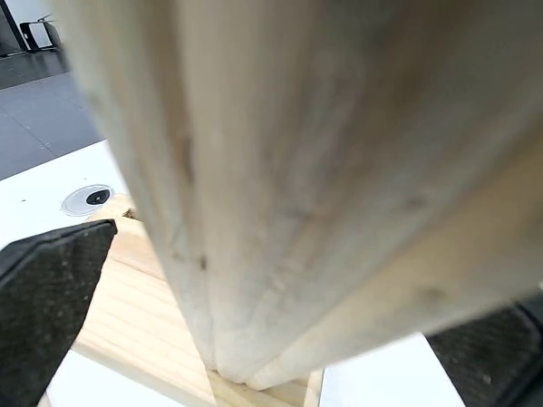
| front-most of the surface at (377,51), the surface at (31,187) | the surface at (377,51) |
| camera proximity the surface at (237,398) vs the surface at (156,70) | the surface at (156,70) |
| the surface at (439,336) camera distance | 2.6 inches |
| estimated depth of the surface at (384,387) | 6.9 inches |
| camera-to-surface at (392,19) distance | 1.3 inches |
| Euclidean the surface at (237,398)–the surface at (392,19) | 7.0 inches |
